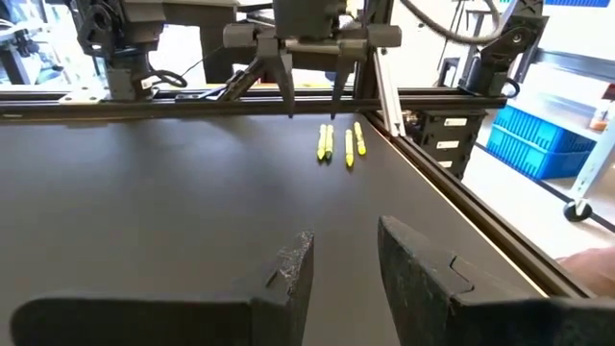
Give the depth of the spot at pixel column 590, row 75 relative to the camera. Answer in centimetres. 197.5
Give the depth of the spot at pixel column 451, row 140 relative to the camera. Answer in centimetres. 56.2
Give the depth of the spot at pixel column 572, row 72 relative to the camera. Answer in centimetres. 207.5
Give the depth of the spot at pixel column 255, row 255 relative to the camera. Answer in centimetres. 22.6
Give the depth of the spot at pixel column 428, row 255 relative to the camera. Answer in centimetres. 7.4
